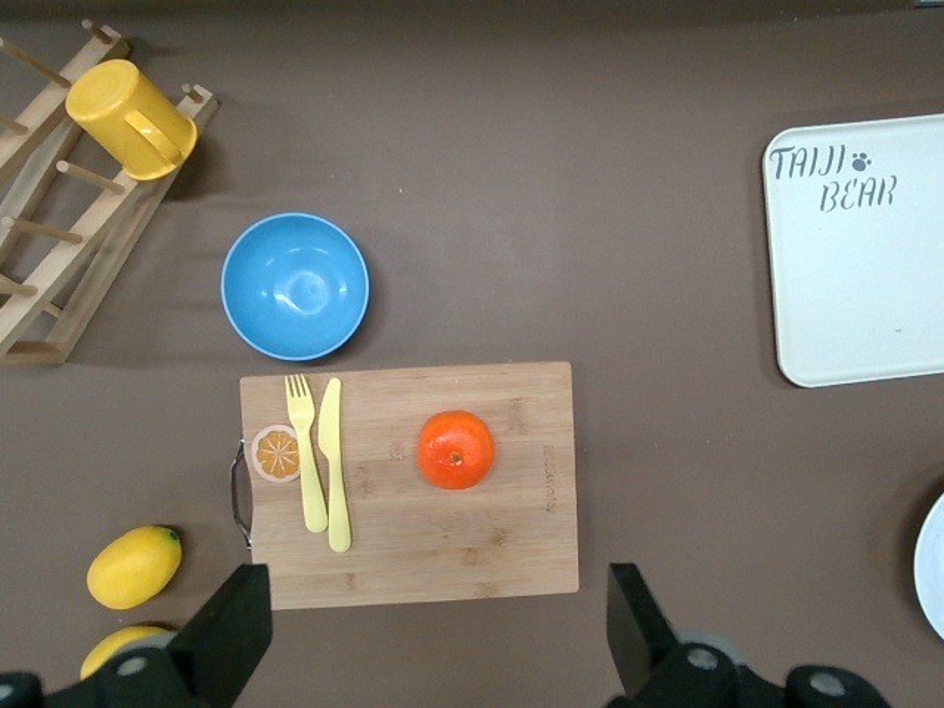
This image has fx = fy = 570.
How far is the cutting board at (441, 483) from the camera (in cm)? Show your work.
True size ≈ 32.3 cm
Edge pixels: (252, 492), (573, 478)
Apparent size = √((573 - 252)² + (492 - 478)²) = 321 px
Depth = focal length × true size / apparent size = 570 × 32.3 / 321 = 57.4 cm
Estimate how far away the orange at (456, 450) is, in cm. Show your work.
True size ≈ 7.3 cm
Edge pixels: (456, 410), (456, 488)
Apparent size = 488 - 410 = 78 px
Depth = focal length × true size / apparent size = 570 × 7.3 / 78 = 53.3 cm
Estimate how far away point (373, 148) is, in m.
0.573
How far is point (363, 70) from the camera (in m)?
0.570
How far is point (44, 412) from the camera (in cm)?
57.5
